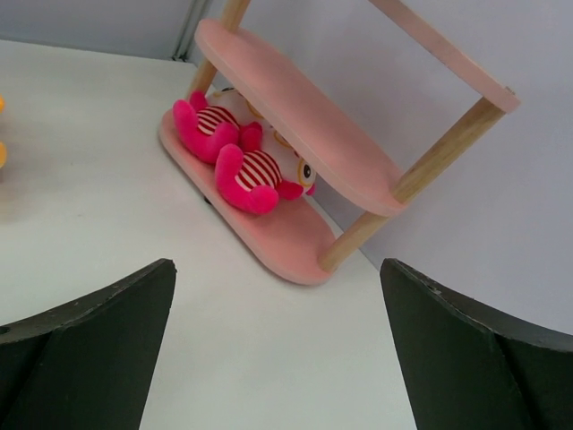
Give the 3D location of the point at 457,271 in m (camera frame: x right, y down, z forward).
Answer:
(0.304, 0.096, 0.622)

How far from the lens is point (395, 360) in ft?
1.770

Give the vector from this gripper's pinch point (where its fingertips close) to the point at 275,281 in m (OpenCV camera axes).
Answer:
(-0.012, 0.072, 0.362)

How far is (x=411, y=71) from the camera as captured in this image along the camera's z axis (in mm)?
587

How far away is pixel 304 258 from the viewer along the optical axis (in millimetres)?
540

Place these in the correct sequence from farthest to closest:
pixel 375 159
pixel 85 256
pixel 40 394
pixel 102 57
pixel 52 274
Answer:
1. pixel 102 57
2. pixel 375 159
3. pixel 85 256
4. pixel 52 274
5. pixel 40 394

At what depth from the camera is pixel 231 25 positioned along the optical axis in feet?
1.700

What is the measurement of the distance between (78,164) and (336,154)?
0.338 m

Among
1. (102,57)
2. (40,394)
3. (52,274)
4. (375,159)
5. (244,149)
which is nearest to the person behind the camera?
(40,394)

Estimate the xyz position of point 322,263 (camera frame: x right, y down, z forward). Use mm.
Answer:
(56, 71, 542)

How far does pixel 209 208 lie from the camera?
540 mm

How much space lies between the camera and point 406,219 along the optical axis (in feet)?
2.146

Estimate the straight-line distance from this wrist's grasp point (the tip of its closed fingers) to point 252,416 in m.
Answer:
0.289

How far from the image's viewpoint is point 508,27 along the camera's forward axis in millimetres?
499

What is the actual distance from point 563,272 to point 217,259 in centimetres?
52.1

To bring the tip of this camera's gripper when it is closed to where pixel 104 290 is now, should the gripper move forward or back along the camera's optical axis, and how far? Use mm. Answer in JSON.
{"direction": "back", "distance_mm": 44}

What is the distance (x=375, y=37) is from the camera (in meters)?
0.607

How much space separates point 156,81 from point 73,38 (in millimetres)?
175

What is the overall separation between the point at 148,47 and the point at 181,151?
1.354 ft

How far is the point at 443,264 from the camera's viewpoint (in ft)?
2.074

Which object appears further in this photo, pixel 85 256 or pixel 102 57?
pixel 102 57

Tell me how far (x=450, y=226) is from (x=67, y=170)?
59.5cm

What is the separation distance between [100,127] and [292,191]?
306mm

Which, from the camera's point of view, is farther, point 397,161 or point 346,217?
point 346,217

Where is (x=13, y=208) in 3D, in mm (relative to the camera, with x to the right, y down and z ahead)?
(-295, -11, 375)

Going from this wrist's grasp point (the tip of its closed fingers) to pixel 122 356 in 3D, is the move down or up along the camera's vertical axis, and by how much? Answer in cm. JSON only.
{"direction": "down", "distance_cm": 2.0}

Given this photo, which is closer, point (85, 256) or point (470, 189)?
point (85, 256)
